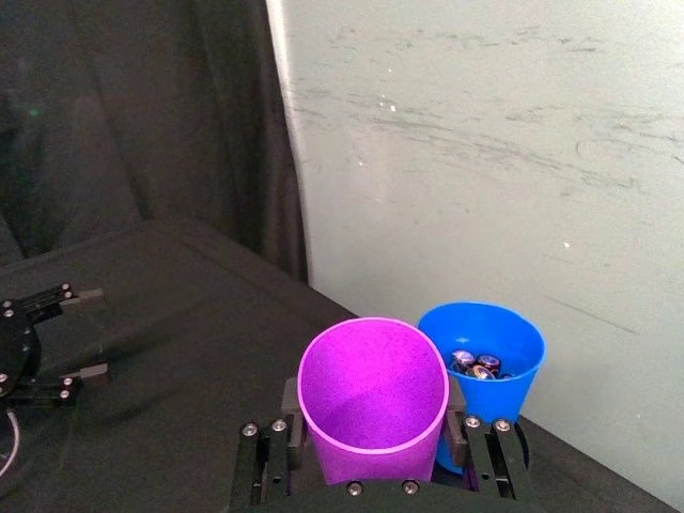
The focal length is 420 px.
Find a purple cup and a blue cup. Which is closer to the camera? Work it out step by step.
Purple cup: pixel (371, 378), depth ~ 17.3 cm
Blue cup: pixel (481, 328), depth ~ 24.0 cm
Compare the depths: 17.3 < 24.0
Closer to the camera: purple cup
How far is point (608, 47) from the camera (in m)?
0.43
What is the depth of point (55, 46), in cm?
61.0
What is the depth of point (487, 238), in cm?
64.1
